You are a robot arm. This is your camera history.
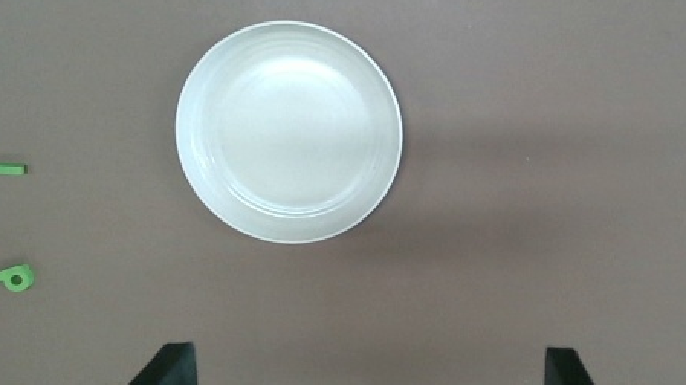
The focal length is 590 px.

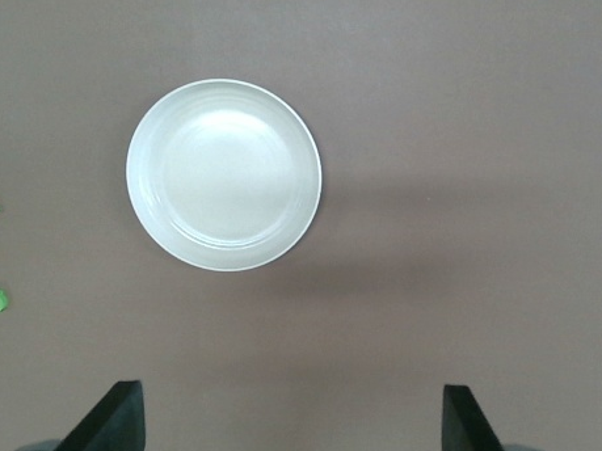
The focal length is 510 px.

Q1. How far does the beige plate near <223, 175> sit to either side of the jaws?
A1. 9.9 cm to the left

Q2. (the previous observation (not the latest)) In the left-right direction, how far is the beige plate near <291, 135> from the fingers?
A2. 9.8 cm to the left

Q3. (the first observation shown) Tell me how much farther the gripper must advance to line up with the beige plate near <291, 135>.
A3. 38.2 cm

